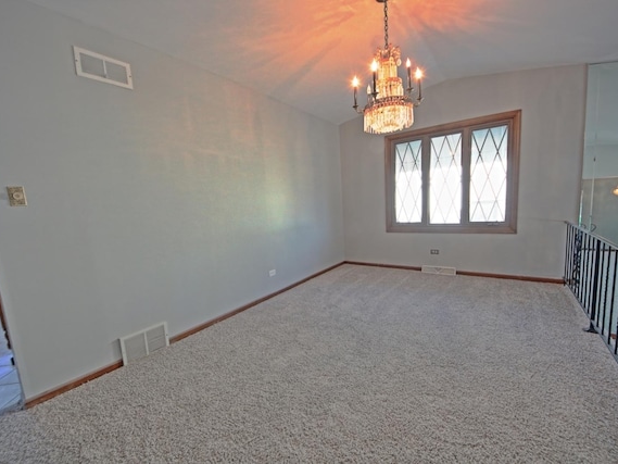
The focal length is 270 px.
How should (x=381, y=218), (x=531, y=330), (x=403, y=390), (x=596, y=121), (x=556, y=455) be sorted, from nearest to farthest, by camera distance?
(x=556, y=455) < (x=403, y=390) < (x=531, y=330) < (x=596, y=121) < (x=381, y=218)

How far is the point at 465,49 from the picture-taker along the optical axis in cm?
294

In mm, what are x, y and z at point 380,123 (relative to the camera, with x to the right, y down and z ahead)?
(576, -864, 2120)

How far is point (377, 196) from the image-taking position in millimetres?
4726

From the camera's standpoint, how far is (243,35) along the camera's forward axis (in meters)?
2.40

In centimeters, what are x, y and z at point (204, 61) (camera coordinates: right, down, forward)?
(-100, -165, 267)

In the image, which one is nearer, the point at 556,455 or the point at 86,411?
the point at 556,455

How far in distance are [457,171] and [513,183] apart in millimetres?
745

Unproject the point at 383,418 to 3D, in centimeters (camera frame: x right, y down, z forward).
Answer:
(43, 107, 152)

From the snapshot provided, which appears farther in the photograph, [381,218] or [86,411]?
[381,218]

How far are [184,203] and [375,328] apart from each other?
2205 mm

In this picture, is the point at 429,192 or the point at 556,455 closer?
the point at 556,455

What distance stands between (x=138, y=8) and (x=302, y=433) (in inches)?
118

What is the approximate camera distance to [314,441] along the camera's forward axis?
4.66 feet

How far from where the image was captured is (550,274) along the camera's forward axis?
11.4 ft

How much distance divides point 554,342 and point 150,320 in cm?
342

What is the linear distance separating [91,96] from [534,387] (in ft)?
12.0

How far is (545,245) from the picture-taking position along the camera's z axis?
3.46 metres

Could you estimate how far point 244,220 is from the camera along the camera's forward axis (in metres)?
3.25

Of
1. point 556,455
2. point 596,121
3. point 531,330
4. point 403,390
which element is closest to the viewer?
point 556,455

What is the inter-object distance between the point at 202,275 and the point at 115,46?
2056mm

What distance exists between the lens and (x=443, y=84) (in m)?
3.91

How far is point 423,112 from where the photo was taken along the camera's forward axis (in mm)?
4136
